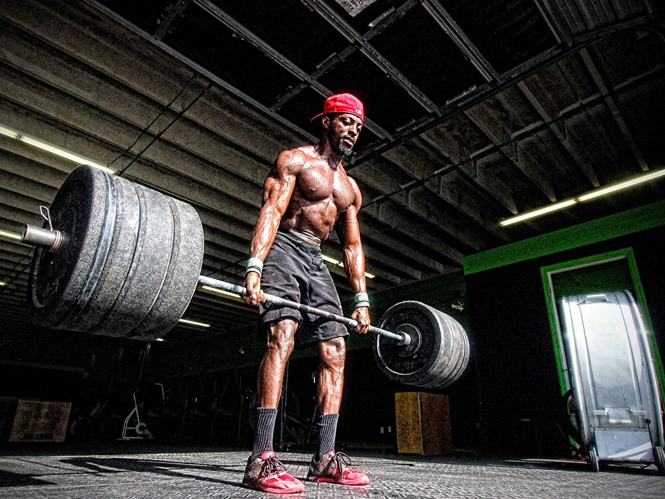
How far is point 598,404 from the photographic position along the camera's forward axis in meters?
2.33

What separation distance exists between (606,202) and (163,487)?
5.85 metres

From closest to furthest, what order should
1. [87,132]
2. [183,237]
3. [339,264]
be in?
[183,237]
[87,132]
[339,264]

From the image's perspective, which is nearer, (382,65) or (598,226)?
(382,65)

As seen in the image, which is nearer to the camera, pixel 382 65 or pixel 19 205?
pixel 382 65

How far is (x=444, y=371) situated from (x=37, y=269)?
79.0 inches

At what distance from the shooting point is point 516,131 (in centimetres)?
418

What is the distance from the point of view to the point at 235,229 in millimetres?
5847

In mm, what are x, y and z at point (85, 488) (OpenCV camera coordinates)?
(-746, 720, 1240)

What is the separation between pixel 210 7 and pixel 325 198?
1583 mm

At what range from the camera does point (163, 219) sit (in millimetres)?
1284

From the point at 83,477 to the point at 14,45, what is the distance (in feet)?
10.7

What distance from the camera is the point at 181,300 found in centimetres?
127

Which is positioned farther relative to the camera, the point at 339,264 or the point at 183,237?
the point at 339,264

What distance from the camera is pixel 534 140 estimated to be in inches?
173

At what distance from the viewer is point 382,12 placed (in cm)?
267

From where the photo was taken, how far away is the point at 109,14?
267 cm

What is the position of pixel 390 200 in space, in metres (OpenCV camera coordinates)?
(0.77, -0.65, 5.50)

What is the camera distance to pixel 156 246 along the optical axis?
1.23m

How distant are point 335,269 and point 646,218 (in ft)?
14.6

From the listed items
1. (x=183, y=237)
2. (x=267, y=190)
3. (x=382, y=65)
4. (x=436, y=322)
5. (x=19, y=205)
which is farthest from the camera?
(x=19, y=205)

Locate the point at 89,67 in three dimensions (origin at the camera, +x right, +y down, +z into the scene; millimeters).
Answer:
(-2025, -1513, 3415)

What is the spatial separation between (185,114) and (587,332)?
3.60 metres
